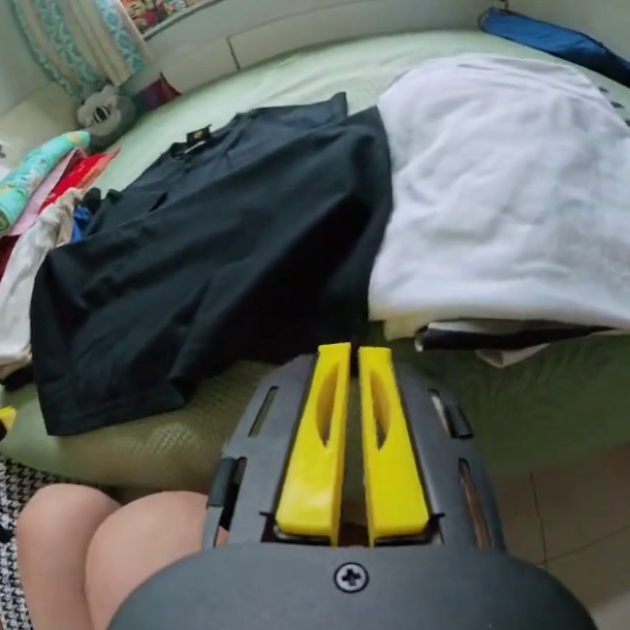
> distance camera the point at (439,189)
Along the camera's viewing axis, the point at (439,189) is 17.7 centimetres out.
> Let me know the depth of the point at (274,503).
The point at (274,503) has a depth from the camera of 6.0 centimetres.
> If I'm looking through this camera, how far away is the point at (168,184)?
In this image, the depth of the point at (168,184) is roughly 46.4 centimetres.
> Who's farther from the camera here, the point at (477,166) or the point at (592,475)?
Of the point at (477,166) and the point at (592,475), the one sitting further away is the point at (592,475).
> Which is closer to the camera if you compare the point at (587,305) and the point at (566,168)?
Comparing the point at (587,305) and the point at (566,168), the smaller distance from the camera belongs to the point at (587,305).
